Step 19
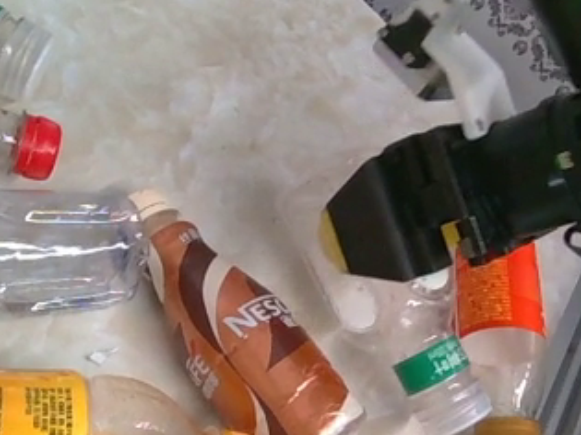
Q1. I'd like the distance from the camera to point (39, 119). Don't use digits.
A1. Thirty-six centimetres.

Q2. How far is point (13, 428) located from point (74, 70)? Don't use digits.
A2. Twenty-five centimetres.

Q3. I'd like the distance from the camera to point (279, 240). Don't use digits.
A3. Forty-six centimetres.

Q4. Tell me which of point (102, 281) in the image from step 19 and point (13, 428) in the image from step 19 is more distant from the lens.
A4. Point (102, 281) in the image from step 19.

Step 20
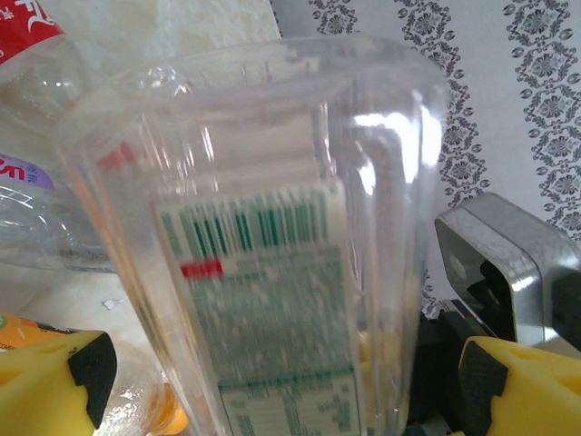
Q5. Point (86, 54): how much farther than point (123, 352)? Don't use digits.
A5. Seven centimetres.

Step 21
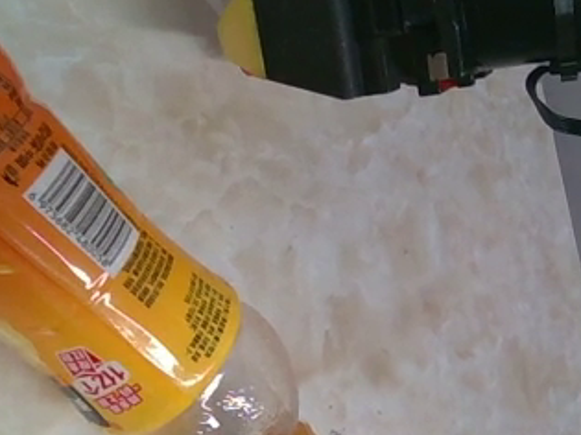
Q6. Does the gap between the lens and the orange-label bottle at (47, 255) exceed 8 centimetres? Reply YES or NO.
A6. YES.

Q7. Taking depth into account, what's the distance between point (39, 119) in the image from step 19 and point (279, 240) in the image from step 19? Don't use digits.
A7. Sixteen centimetres.

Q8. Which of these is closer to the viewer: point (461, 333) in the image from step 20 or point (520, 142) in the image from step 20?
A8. Point (461, 333) in the image from step 20.

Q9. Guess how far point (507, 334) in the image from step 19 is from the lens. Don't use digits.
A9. Forty-four centimetres.

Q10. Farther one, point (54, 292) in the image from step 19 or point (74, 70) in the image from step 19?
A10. Point (74, 70) in the image from step 19.

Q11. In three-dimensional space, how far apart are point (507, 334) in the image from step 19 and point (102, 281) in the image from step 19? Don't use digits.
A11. Twenty-five centimetres.

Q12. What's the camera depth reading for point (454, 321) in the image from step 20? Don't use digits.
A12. Sixteen centimetres.

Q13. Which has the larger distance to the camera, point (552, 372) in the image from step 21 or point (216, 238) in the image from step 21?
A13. Point (552, 372) in the image from step 21.

